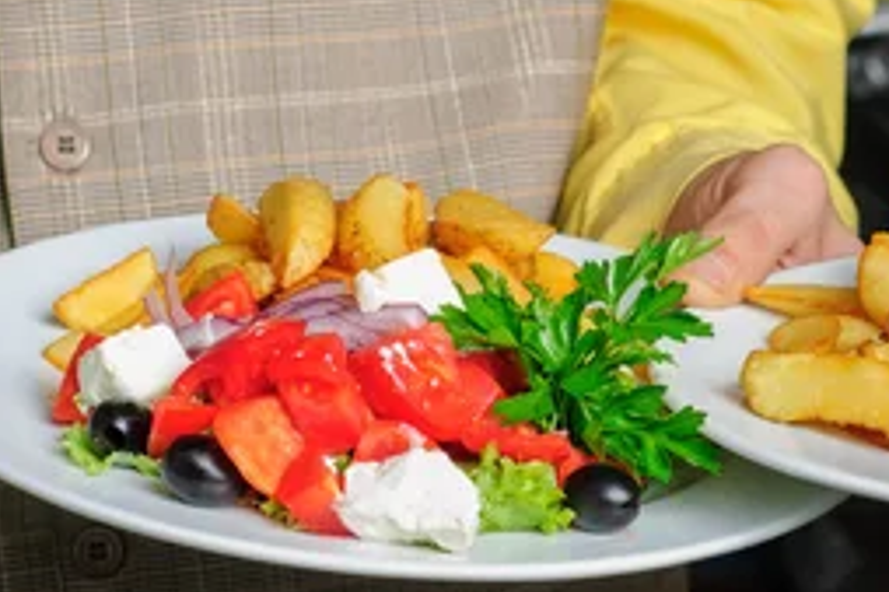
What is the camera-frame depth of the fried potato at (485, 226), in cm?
137.5
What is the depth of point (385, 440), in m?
1.258
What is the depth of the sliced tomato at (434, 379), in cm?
128.8
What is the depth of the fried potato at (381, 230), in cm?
137.7
